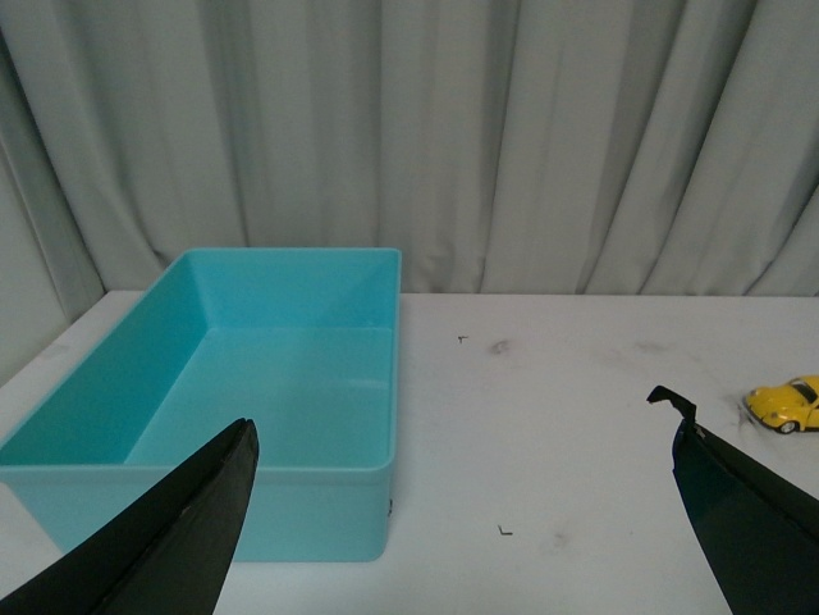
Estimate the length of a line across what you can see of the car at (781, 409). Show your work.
Physical span ≈ 4.5 cm
Opposite edges: (781, 385), (781, 433)
Span in the image = 433 - 385 = 48 px
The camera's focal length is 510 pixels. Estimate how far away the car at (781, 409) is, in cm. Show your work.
Distance from the camera = focal length * physical span / span in the image = 510 * 4.5 / 48 = 47.8 cm
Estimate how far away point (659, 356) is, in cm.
58.1
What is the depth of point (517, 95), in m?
0.522
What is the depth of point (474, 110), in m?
0.536
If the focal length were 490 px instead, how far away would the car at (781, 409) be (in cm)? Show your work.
Distance from the camera = focal length * physical span / span in the image = 490 * 4.5 / 48 = 45.9 cm
